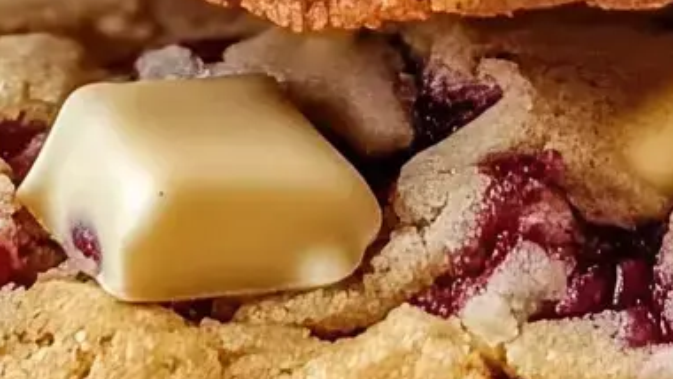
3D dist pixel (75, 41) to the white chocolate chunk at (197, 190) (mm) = 24
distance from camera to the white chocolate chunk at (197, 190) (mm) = 200
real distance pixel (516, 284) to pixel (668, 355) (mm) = 9
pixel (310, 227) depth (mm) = 203
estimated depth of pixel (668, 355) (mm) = 200
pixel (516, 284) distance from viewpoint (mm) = 203
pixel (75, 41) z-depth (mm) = 222
